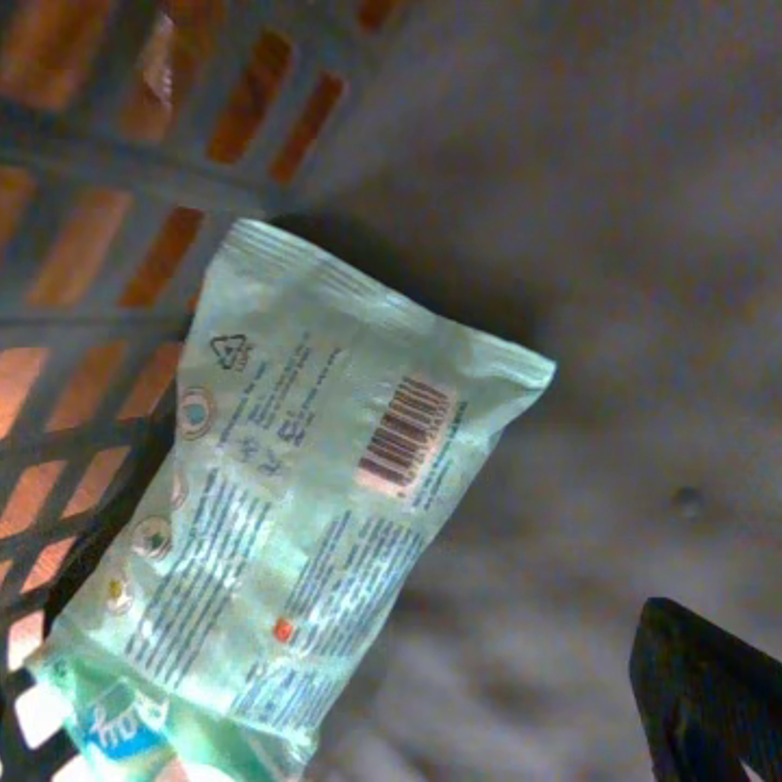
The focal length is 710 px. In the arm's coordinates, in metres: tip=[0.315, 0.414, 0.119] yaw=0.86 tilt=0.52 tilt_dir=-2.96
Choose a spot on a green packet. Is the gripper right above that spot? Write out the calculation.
Green packet: at (348, 398)
Spot straight below the gripper: (447, 498)
Gap right in the image ≈ -0.022 m
Gap up in the image ≈ 0.022 m
Image right, in the arm's axes = (cos(yaw), sin(yaw)) = (cos(0.86), sin(0.86)) = (0.652, 0.758)
Image up, in the arm's axes = (-sin(yaw), cos(yaw)) = (-0.758, 0.652)
Move = gap right * image right + gap up * image up = -0.022 * (0.652, 0.758) + 0.022 * (-0.758, 0.652) = (-0.031, -0.002) m
New position = tip + move = (0.315, 0.414) + (-0.031, -0.002) = (0.284, 0.412) m
Distance to move = sqrt((-0.031)^2 + (-0.002)^2) = 0.031 m
Lined up (within 0.02 m)? 0.031 >= 0.02, so no
